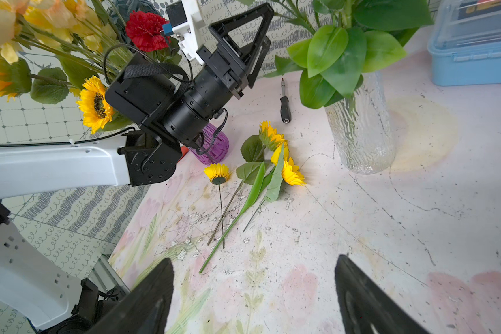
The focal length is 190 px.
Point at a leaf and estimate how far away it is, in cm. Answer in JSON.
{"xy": [330, 41], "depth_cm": 17.4}
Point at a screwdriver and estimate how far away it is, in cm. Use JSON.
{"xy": [285, 112], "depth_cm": 49.3}
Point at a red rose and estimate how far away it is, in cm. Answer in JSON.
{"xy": [143, 26], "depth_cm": 31.3}
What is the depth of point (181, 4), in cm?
26.2
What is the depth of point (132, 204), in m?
0.755
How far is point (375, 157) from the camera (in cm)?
29.1
